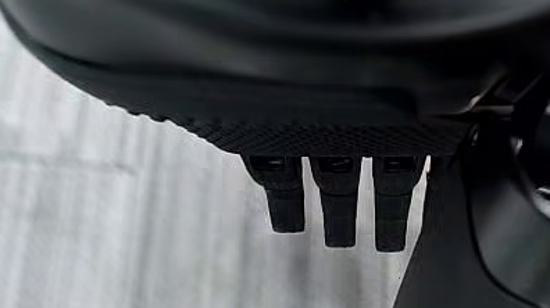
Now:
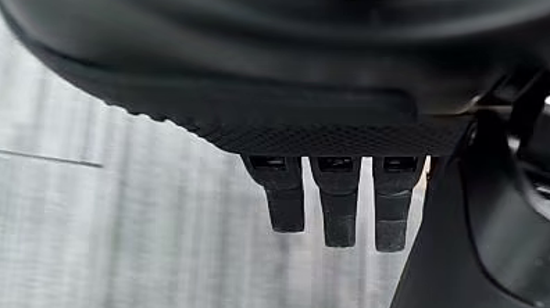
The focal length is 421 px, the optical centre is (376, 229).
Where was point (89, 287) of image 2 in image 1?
[121, 282]
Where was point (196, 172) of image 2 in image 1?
[220, 174]
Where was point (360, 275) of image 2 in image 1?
[382, 271]
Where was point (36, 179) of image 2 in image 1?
[77, 184]
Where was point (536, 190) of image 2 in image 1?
on the gripper
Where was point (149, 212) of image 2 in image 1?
[176, 212]
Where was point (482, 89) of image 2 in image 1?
on the gripper
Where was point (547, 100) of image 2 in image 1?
on the gripper
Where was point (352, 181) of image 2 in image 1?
on the gripper
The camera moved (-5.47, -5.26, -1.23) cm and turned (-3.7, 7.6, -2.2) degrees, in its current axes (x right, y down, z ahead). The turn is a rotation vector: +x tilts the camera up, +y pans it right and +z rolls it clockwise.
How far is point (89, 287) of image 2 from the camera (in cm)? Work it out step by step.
Match in image 1: (121, 282)
Lens distortion: small
Corrected for the turn = (121, 282) rotated by (3.7, -7.6, 2.2) degrees = (38, 247)
Shift in x = 38 - 89 = -51 px
Pixels from centre = 38 - 376 = -338 px
Depth = (focal length * move right - pixels from centre * move ahead) / shift = (421 * (-5.47) - (-338) * (-1.23)) / (-51) = (-2302.87 - 415.74) / (-51) = -2718.61 / (-51) = 53.3 cm
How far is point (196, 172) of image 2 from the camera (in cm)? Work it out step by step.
Match in image 1: (220, 174)
Lens distortion: small
Corrected for the turn = (220, 174) rotated by (3.7, -7.6, 2.2) degrees = (154, 134)
Shift in x = 154 - 196 = -42 px
Pixels from centre = 154 - 376 = -222 px
Depth = (focal length * move right - pixels from centre * move ahead) / shift = (421 * (-5.47) - (-222) * (-1.23)) / (-42) = (-2302.87 - 273.06) / (-42) = -2575.93 / (-42) = 61.3 cm
